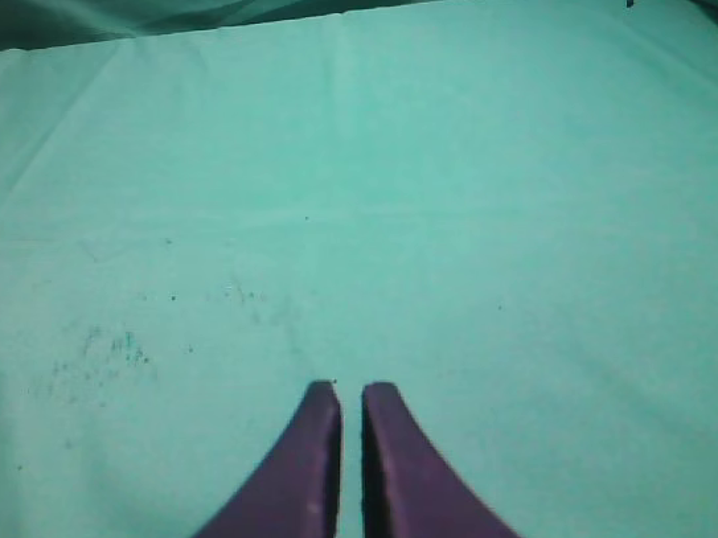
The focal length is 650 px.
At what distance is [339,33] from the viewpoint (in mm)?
613

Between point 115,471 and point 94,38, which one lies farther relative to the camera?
point 94,38

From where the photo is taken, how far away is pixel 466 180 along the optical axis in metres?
0.407

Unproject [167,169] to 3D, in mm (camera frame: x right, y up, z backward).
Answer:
(-139, 72, -465)

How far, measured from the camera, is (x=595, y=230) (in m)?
0.355

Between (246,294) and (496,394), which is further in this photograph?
(246,294)

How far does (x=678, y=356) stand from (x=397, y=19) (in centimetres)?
44.8

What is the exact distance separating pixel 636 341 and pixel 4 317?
1.078 feet

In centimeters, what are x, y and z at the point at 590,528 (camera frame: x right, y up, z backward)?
(8.2, -9.1, -23.7)

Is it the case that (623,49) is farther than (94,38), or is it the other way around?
(94,38)

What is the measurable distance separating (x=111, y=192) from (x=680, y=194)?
36.3 cm

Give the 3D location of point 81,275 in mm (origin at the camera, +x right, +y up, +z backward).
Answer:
(-164, -4, -385)

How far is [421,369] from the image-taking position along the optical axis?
0.300 meters

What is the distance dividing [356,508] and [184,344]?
129 millimetres

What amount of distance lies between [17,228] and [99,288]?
0.106m

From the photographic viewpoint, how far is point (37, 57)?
677 mm

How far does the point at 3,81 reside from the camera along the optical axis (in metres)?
0.639

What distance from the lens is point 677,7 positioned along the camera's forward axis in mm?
554

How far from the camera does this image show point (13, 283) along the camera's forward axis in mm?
387

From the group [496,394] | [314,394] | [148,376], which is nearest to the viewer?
[314,394]

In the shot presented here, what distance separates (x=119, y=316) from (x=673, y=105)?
0.379m

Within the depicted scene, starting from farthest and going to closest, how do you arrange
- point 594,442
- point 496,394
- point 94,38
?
point 94,38 > point 496,394 > point 594,442

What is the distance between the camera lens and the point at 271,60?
58.9 cm
